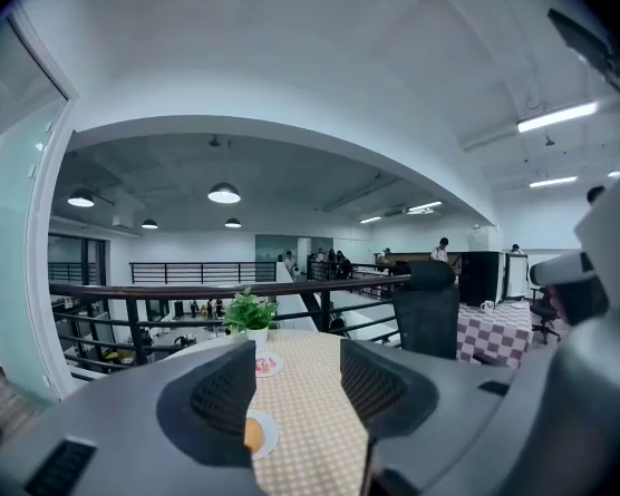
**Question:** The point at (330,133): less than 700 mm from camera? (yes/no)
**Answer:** no

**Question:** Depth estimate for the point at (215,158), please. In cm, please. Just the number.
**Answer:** 328.2

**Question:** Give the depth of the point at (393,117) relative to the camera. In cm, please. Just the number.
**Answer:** 167.3

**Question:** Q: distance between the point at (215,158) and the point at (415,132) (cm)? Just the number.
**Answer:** 384.2

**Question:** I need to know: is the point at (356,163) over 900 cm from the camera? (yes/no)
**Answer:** no

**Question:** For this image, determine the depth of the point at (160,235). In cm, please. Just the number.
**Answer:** 484.9

